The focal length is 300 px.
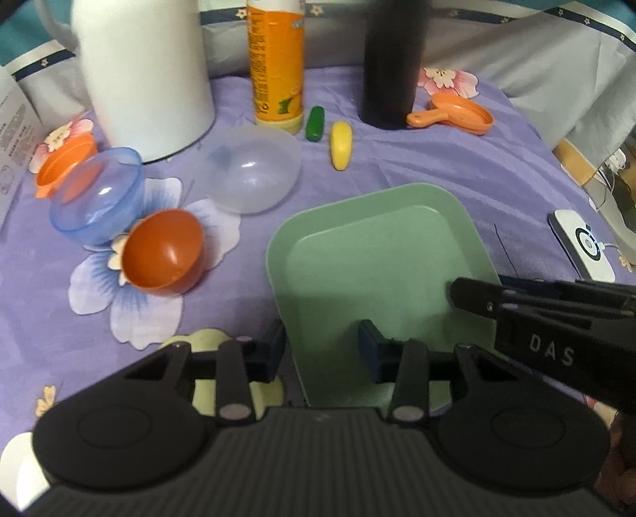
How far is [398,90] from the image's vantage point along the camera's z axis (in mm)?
284

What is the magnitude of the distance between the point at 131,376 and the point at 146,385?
12 mm

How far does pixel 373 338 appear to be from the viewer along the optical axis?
0.416 feet

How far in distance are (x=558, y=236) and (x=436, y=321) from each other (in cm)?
20.2

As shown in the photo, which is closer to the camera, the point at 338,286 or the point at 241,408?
the point at 241,408

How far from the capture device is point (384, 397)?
15.1 centimetres

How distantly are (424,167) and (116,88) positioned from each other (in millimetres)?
330

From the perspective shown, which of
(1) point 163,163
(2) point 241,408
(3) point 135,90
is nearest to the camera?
(2) point 241,408

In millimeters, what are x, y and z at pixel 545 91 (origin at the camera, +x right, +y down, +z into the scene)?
(455, -328, 389)

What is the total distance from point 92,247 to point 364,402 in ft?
0.87

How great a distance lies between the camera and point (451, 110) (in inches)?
14.02

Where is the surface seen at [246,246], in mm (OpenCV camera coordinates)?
(-57, -6, 226)

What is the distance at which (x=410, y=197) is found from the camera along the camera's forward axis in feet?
0.65

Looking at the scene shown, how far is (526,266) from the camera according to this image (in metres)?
0.22

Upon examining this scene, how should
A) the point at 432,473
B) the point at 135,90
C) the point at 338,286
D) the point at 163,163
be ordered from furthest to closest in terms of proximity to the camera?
the point at 163,163
the point at 135,90
the point at 338,286
the point at 432,473

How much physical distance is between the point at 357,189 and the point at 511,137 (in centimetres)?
28.5

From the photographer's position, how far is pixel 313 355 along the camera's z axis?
0.533ft

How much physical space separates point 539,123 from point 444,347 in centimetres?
56.7

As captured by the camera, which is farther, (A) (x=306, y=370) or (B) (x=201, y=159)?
(B) (x=201, y=159)

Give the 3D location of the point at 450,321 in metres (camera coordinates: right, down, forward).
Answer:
(0.082, 0.042, 0.168)

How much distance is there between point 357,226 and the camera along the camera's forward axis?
0.20 meters

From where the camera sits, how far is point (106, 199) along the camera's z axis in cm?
25.2

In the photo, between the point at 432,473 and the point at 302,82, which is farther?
the point at 302,82
